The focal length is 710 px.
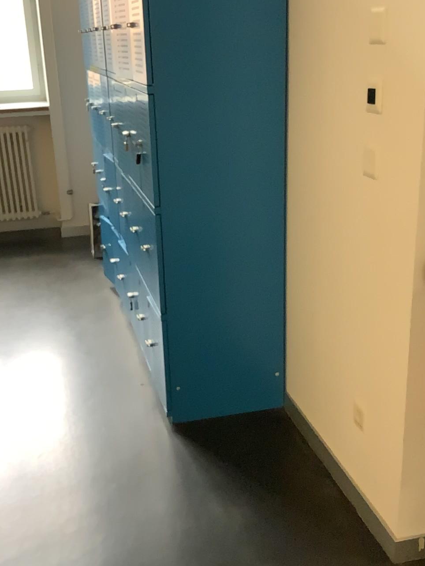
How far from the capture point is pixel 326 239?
2358 millimetres

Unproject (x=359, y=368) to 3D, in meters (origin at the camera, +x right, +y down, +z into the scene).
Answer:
(0.45, 0.26, 2.19)

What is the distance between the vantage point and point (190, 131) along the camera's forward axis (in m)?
2.49

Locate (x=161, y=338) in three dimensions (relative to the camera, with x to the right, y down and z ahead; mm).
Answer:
(-198, 216, 2738)

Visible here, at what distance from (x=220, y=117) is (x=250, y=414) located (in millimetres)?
1195

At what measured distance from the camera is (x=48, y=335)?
3736 mm

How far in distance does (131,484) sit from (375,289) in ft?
3.68

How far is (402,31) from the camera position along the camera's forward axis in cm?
170

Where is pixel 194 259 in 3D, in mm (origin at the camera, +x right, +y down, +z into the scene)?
(-68, -87, 2643)

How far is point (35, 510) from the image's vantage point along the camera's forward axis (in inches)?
92.5

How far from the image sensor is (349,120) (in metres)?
2.07

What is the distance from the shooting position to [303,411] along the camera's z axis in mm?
2761

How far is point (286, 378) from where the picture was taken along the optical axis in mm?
2878

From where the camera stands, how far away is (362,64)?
194 cm

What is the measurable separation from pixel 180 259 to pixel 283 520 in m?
0.98

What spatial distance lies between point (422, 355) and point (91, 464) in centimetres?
131

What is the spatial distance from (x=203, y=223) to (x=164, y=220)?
0.15m

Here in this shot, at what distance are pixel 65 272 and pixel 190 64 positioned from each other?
8.45 ft
